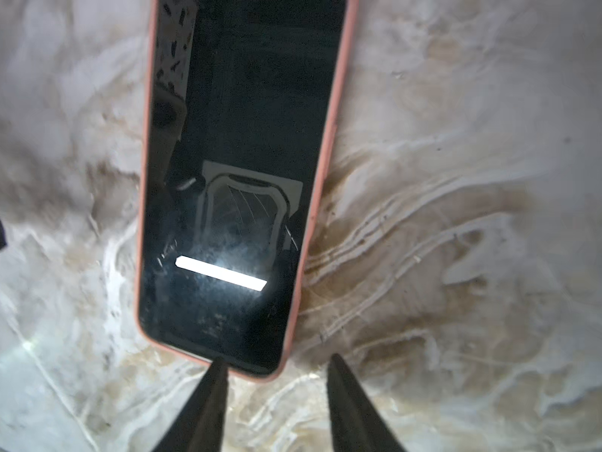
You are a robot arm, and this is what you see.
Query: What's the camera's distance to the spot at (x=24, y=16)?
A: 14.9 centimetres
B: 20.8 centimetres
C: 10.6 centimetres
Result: C: 10.6 centimetres
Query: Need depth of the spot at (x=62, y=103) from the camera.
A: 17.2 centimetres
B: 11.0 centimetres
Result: B: 11.0 centimetres
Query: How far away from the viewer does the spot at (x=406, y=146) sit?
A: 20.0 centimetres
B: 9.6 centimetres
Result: B: 9.6 centimetres
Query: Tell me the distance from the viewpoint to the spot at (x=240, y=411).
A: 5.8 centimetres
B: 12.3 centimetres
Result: B: 12.3 centimetres
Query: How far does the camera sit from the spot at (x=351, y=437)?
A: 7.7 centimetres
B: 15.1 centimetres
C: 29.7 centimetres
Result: A: 7.7 centimetres
